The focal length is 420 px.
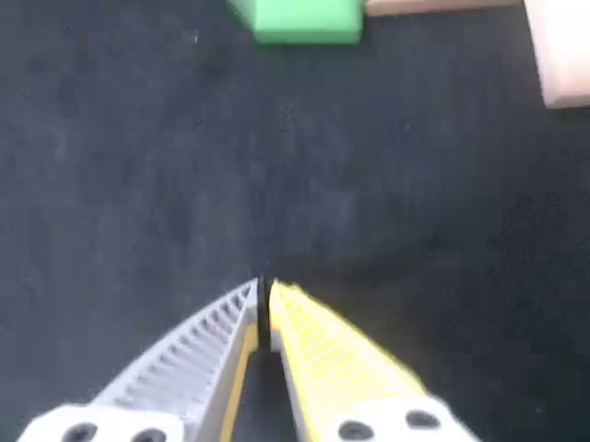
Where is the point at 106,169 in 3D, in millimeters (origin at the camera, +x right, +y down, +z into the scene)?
(-56, -14, 133)

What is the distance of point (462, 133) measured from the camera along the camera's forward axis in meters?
0.130

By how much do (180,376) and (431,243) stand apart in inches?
3.16

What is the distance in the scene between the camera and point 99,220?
0.433 feet

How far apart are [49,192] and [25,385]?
0.198 feet

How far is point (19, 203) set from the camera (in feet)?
0.441

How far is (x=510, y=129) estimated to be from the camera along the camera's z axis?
133 millimetres

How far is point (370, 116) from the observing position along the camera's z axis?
0.130 meters

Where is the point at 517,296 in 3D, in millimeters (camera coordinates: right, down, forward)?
(68, 24, 124)

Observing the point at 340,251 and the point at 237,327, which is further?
the point at 340,251

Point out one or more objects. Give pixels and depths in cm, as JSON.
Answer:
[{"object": "green square", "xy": [300, 19], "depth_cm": 13.4}]

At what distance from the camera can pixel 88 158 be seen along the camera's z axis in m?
0.133

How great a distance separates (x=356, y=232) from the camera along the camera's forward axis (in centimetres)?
12.7

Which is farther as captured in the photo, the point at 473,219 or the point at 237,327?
the point at 473,219

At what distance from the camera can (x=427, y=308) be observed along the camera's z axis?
125mm

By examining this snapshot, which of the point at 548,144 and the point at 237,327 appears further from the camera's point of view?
the point at 548,144

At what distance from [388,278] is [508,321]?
0.037 meters
